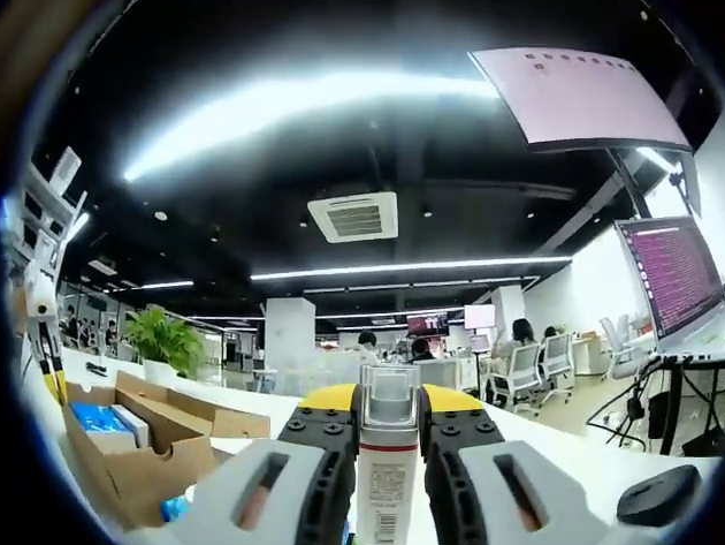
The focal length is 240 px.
Q1. How far back from the lens is the point at (327, 263)?
Options: 3.9 m | 8.5 m
A1. 3.9 m

Q2. how far away is the white bottle at (389, 481) from the point at (327, 263)
Options: 3.9 m | 2.6 m | 1.7 m | 1.1 m
A2. 3.9 m

Q3. Compute the depth of the point at (365, 106) in camera coordinates.
Options: 2.6 m | 1.6 m
A3. 1.6 m

Q4. How far away does the point at (488, 219) sit from the point where this was shot?
Options: 2.9 m | 2.0 m
A4. 2.9 m

